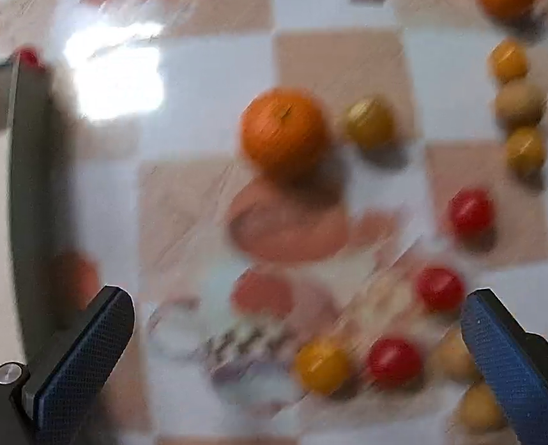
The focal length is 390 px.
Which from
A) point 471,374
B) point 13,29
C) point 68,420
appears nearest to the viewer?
point 68,420

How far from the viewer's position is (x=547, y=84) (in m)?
0.166

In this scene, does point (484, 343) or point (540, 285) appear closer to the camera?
point (484, 343)

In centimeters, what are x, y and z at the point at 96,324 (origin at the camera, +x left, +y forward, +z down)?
(4.5, 9.2, 2.7)

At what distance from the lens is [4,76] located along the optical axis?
0.148 m

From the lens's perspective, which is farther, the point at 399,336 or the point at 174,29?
the point at 174,29

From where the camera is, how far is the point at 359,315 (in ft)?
0.501

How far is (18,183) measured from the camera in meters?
0.146

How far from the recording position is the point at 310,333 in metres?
0.152

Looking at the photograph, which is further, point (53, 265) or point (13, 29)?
point (13, 29)

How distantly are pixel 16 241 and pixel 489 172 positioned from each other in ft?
0.684

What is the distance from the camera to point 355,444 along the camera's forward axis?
14.4 centimetres

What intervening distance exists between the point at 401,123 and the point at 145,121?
115 millimetres

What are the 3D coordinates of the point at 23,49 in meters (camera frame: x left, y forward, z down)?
(0.136, 0.164, -0.087)

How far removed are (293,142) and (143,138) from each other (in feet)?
0.238

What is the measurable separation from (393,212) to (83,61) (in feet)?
0.552

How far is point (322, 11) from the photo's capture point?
17.4 cm

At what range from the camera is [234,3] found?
0.176m

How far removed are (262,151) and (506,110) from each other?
11.2cm

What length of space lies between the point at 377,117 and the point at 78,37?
16.0 centimetres

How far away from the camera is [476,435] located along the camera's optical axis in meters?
0.142

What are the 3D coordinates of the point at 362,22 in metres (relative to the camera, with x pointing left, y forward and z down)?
(-0.043, 0.173, -0.098)

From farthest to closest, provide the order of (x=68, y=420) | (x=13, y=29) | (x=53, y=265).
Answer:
1. (x=13, y=29)
2. (x=53, y=265)
3. (x=68, y=420)
